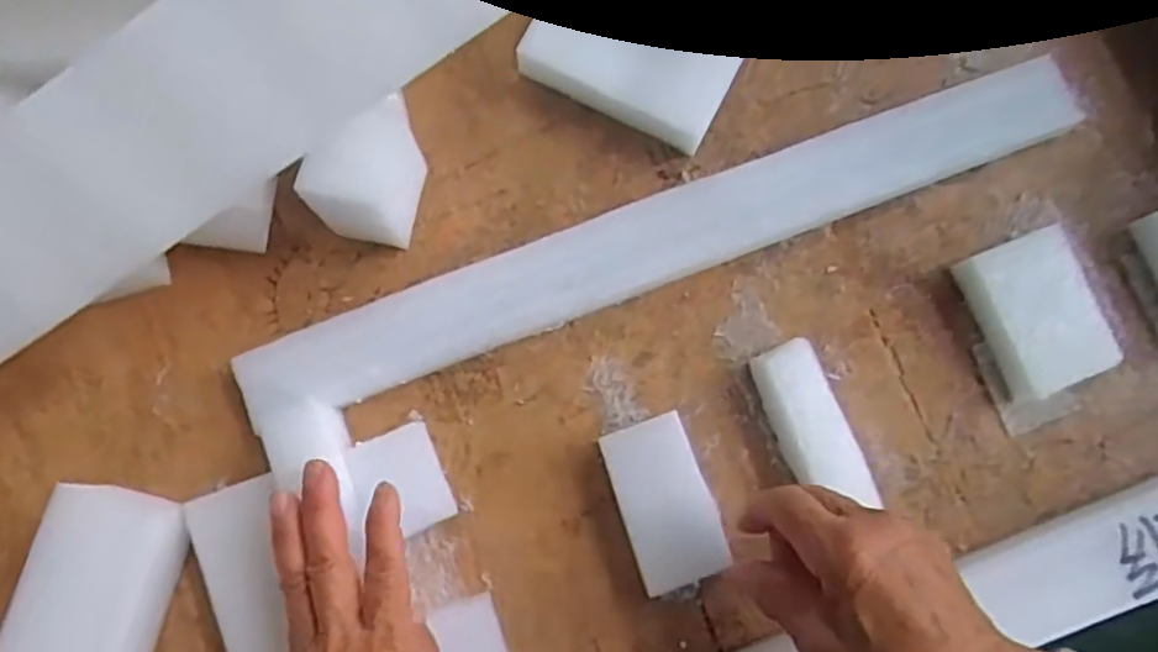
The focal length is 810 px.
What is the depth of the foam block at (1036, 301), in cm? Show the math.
Endpoints: (1005, 242), (1073, 384)
Real size: about 8.6 cm
Apparent size = sqrt((1073 - 1005)^2 + (384 - 242)^2) = 157 px
Distance = focal length * real size / apparent size = 810 * 8.6 / 157 = 44.4 cm
